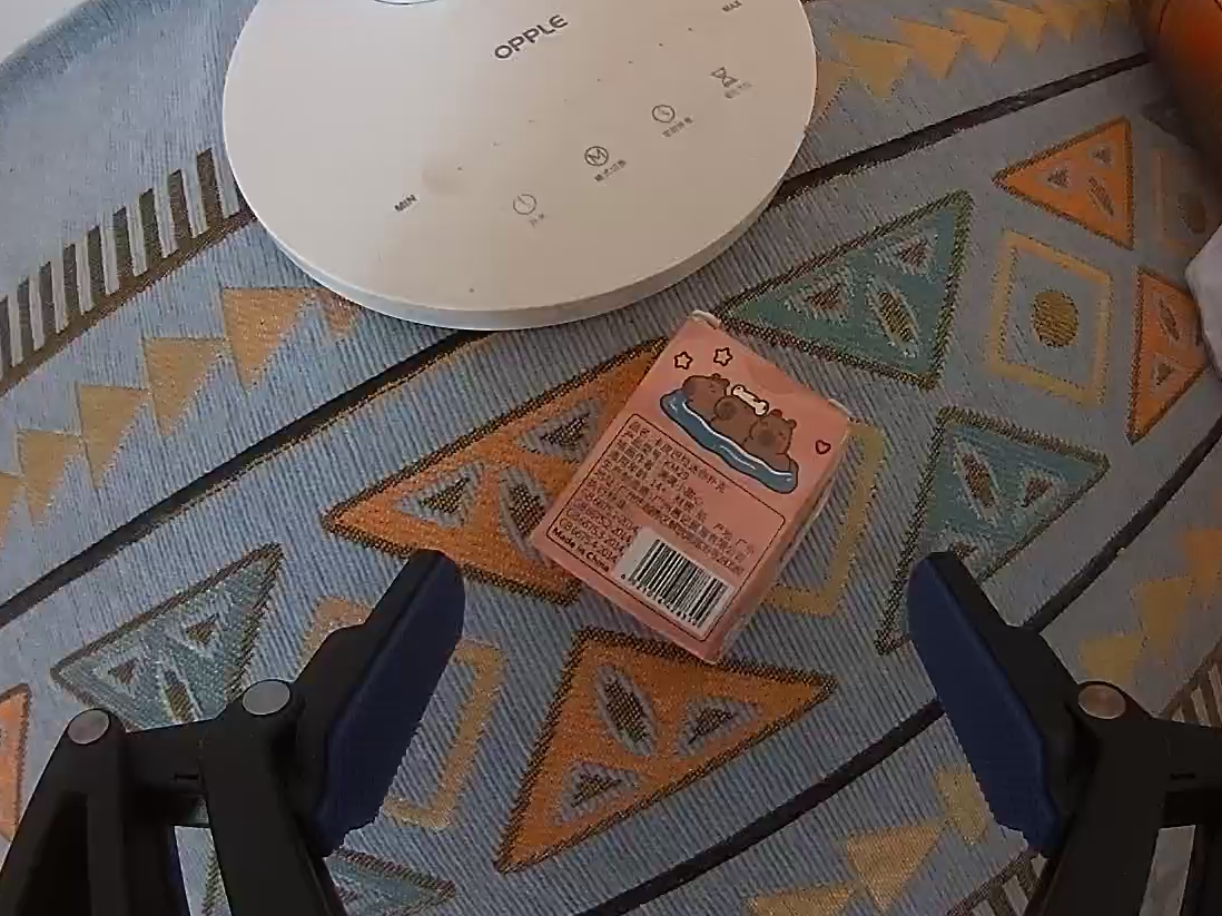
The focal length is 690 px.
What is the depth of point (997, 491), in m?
0.16
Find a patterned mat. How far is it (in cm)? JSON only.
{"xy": [131, 436], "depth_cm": 12.7}
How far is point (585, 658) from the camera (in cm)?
13.4
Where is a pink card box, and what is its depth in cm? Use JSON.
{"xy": [693, 486], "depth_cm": 12.6}
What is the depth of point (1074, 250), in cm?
18.0
